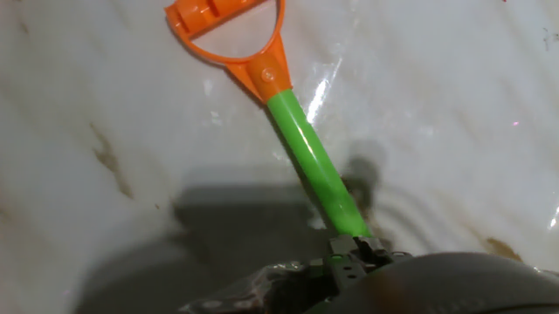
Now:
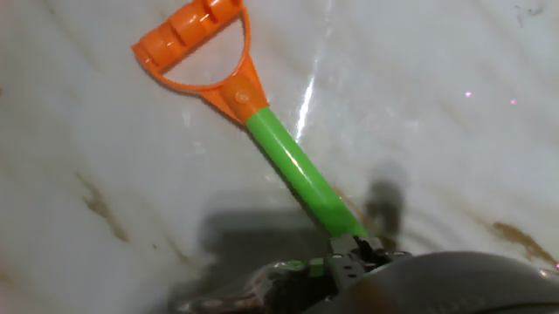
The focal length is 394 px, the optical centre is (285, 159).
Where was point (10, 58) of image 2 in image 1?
out of view
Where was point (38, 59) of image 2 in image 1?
out of view
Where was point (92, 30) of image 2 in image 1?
out of view
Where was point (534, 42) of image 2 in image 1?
out of view
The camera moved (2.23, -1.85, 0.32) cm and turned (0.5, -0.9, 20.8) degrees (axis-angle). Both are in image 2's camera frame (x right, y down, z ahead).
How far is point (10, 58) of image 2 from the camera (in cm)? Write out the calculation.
Match in image 1: out of view, so can't triangulate
Depth ≈ 26.4 cm
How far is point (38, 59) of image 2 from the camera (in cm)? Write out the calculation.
Match in image 1: out of view, so can't triangulate
Depth ≈ 26.5 cm
